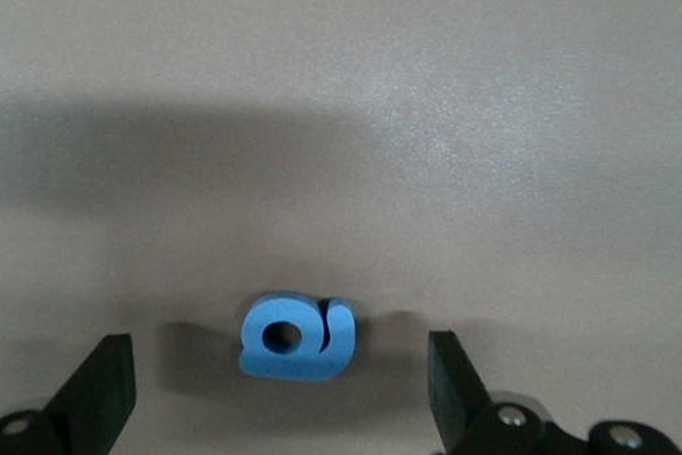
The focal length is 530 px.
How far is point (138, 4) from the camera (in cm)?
15.6
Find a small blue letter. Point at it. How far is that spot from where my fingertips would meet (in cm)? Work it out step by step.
Where the fingertips would meet: at (281, 344), depth ≈ 16.4 cm
Small blue letter: at (318, 355), depth ≈ 15.4 cm
Ahead = object depth − fingertip depth = 15.4 − 16.4 = -1.0 cm
Right of the fingertips ≈ 1.1 cm
Down from the fingertips ≈ -0.1 cm
Straight-line distance = √(ahead² + right² + down²) = √((-1.0)² + 1.1² + (-0.1)²) = 1.5 cm
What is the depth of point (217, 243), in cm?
15.9
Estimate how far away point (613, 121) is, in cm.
16.1
